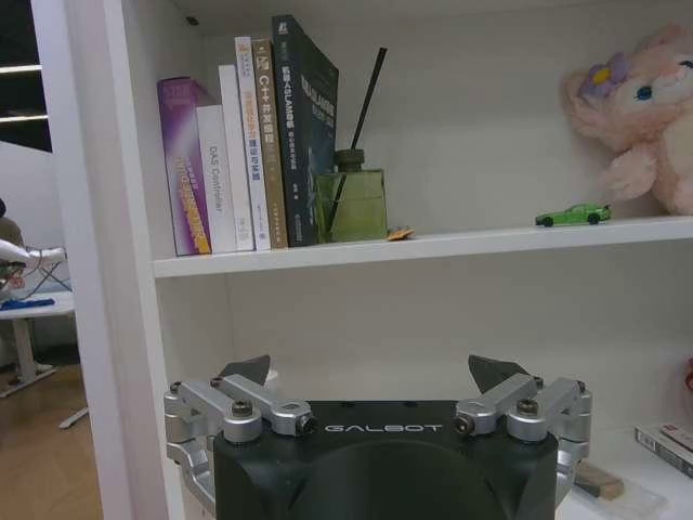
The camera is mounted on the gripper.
Does the spot at [72, 362] appear closer to the camera than the tiny green toy car located at [573, 215] in this picture? True or false?
=> False
I want the one farther from the camera, the spot at [95, 250] or the spot at [17, 443]. Tell me briefly.
=> The farther one is the spot at [17, 443].
What depth would a depth sensor at the camera report for the spot at [103, 335]? Tell me briefly.
=> Approximately 70.2 centimeters.
